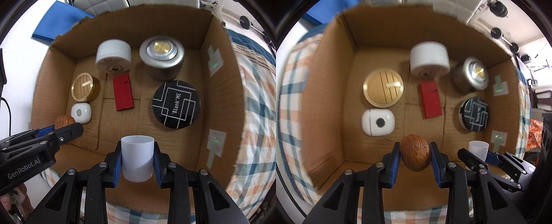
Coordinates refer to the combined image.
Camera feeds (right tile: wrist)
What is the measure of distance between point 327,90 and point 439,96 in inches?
7.70

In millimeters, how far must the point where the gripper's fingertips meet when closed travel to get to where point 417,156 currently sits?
39

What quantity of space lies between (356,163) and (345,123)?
7.8 cm

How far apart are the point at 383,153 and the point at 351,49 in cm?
20.8

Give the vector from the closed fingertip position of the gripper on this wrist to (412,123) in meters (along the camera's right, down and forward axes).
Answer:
(-0.003, -0.024, 0.062)

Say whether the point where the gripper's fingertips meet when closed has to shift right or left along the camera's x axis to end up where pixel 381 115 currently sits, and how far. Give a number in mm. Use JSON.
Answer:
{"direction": "left", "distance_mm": 51}

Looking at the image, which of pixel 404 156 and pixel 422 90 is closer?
pixel 404 156

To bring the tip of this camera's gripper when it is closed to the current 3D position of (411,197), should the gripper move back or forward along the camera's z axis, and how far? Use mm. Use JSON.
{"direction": "back", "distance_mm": 25}

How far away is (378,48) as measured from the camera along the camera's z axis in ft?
0.563

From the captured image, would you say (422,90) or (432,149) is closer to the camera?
(432,149)

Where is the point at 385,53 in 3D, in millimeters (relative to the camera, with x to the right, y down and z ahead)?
(-58, -127, 175)

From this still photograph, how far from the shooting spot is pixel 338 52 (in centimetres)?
10.9

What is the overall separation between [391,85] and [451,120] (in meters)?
0.135

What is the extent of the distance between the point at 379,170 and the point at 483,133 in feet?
0.835

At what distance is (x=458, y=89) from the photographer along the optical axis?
7.86 inches

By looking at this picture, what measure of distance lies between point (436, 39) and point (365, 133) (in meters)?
0.203

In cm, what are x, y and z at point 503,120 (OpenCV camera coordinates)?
(19.2, 0.8, 16.9)

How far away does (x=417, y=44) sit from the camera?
0.555 feet

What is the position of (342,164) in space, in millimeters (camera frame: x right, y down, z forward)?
(-133, 88, 148)

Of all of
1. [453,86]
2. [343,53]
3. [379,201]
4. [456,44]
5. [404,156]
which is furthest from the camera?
[453,86]

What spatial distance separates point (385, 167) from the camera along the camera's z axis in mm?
71

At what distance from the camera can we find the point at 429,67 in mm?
146

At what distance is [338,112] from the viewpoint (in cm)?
14.9

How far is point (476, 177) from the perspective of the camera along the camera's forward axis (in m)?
0.061

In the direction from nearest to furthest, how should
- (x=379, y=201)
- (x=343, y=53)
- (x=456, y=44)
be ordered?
(x=379, y=201), (x=343, y=53), (x=456, y=44)

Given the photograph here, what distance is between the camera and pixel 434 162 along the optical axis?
0.086 meters
